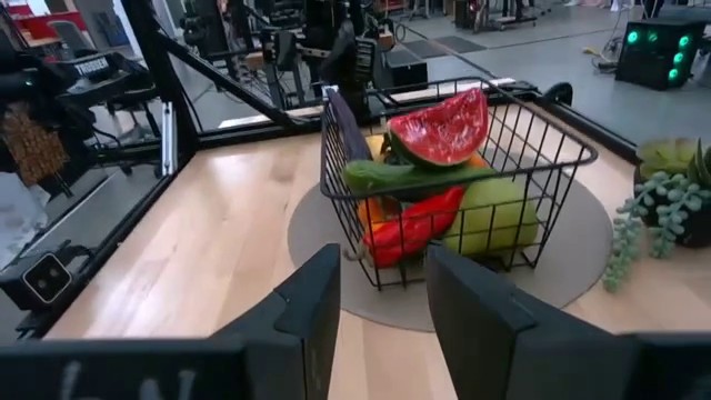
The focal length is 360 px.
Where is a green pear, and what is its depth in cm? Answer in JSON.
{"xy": [496, 217], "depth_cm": 33.4}
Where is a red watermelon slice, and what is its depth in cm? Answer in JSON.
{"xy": [446, 126], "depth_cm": 38.9}
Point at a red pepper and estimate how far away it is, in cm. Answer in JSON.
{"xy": [417, 222], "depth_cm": 35.5}
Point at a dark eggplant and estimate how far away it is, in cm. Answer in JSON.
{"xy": [347, 131], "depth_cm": 48.5}
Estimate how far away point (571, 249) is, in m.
0.374
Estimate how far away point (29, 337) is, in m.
0.366
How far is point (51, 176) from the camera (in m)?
2.978
